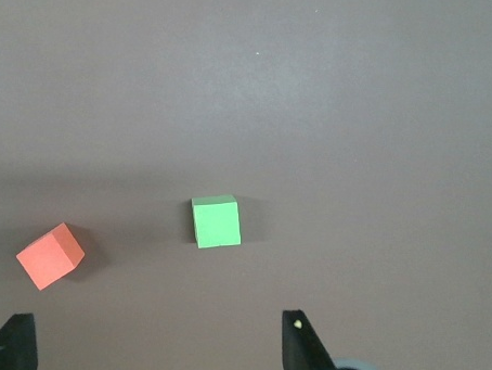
> Would a move to the left bring the gripper in line with the green cube at <217, 221>?
(a) Yes
(b) No
b
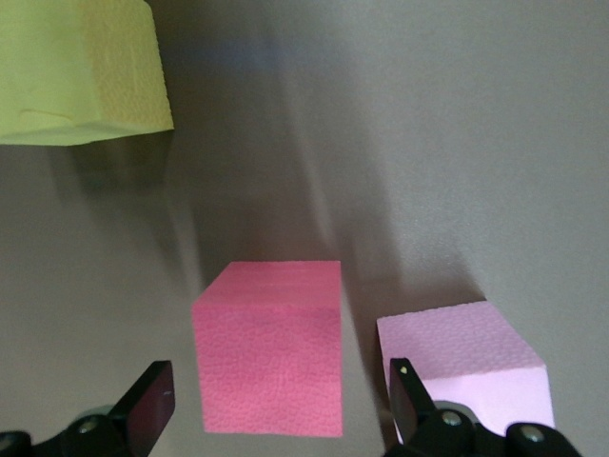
> Would a move to the left bring the gripper in line with the yellow cube at <81, 71>?
(a) Yes
(b) No
a
